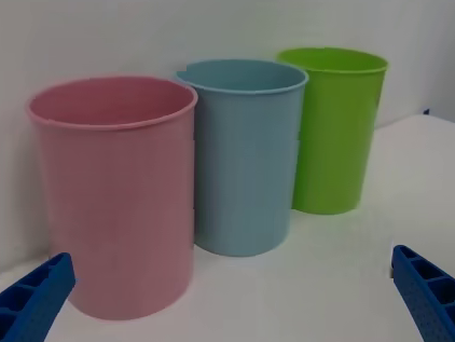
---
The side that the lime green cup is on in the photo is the right.
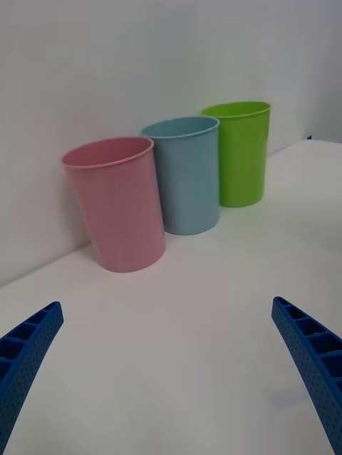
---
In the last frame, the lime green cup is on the right.
